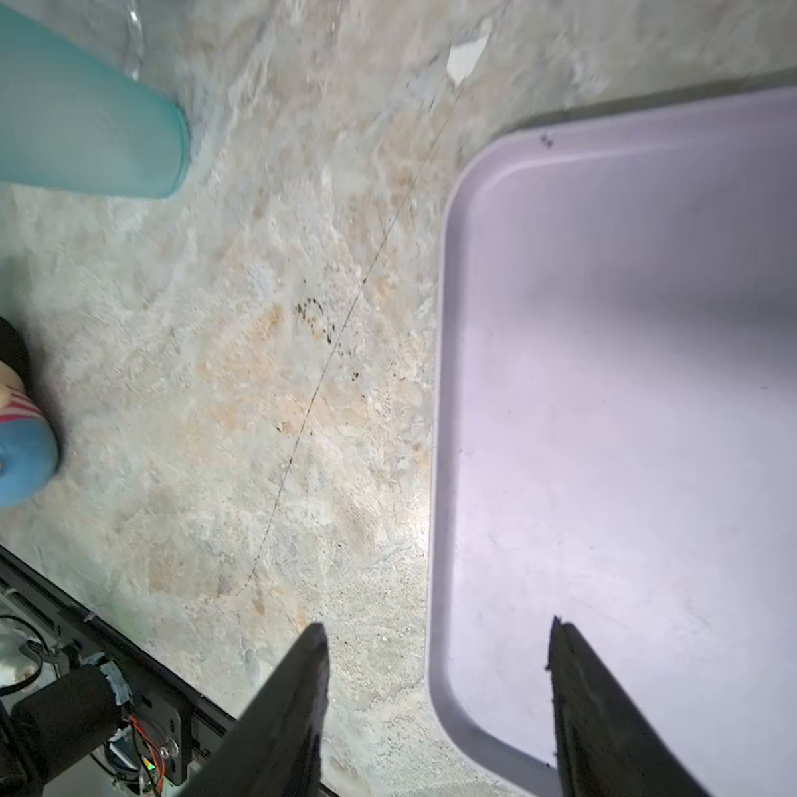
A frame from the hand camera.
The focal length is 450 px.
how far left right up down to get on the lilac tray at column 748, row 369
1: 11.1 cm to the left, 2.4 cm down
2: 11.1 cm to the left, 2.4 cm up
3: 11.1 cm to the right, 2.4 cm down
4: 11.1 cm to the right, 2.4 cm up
4
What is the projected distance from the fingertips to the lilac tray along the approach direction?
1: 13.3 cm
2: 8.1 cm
2
